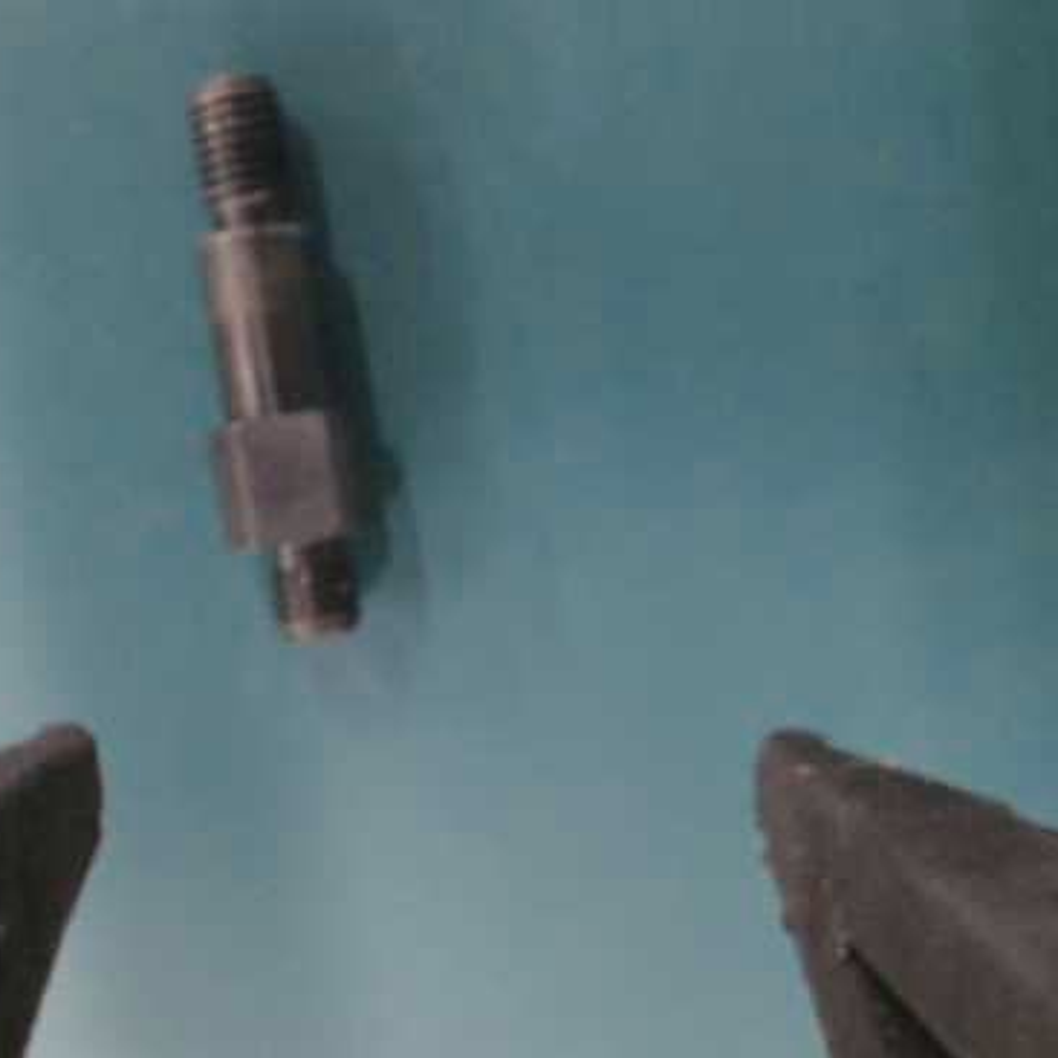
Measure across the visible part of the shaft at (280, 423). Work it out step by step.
Physical span ≈ 6.6 cm
Opposite edges: (248, 76), (301, 640)
Apparent span = √((301 − 248)² + (640 − 76)²) = 566 px
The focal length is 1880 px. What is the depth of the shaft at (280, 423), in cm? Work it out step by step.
Depth = focal length × physical span ÷ apparent span = 1880 × 6.6 ÷ 566 = 21.9 cm
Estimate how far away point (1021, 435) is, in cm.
23.5
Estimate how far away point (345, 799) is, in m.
0.24
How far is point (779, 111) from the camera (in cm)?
22.7
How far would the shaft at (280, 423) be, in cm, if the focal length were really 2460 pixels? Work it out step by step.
Depth = focal length × physical span ÷ apparent span = 2460 × 6.6 ÷ 566 = 28.7 cm
